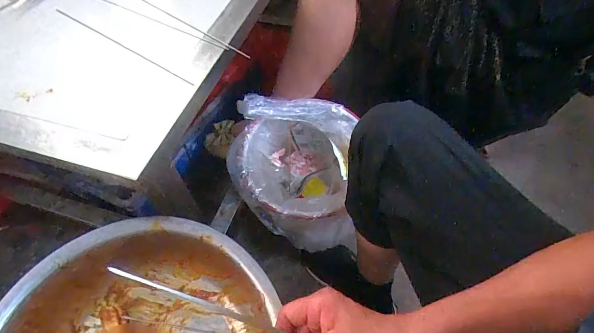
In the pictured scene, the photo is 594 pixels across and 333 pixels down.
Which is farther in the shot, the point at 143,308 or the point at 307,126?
the point at 307,126

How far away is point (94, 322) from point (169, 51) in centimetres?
38.6

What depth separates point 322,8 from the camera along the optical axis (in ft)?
1.86

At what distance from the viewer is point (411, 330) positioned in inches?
11.76

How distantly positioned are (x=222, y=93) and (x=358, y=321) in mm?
570

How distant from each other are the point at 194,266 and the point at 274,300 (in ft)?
0.50

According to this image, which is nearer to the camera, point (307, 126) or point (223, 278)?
point (223, 278)

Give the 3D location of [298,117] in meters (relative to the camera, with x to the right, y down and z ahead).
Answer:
(0.002, -0.093, 0.653)

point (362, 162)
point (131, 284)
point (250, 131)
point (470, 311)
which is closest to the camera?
point (470, 311)

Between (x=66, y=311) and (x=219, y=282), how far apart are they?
0.686ft

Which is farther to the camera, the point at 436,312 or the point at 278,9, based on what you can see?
the point at 278,9

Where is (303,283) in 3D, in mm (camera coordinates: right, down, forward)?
(13, 259, 760)

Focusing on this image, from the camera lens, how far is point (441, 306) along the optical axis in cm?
31.1

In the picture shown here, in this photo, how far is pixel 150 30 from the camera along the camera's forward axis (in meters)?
0.45

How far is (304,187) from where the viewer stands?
0.77m

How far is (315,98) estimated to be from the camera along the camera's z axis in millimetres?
683

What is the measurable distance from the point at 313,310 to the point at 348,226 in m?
0.32

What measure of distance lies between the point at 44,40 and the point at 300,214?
1.439ft

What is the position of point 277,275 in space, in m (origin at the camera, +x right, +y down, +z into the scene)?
(-0.043, 0.242, 0.757)

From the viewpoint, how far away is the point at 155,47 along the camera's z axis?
42.7cm

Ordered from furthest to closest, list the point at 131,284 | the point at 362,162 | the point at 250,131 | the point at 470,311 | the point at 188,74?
the point at 250,131, the point at 131,284, the point at 362,162, the point at 188,74, the point at 470,311

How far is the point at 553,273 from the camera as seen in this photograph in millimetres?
309

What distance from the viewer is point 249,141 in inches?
25.21
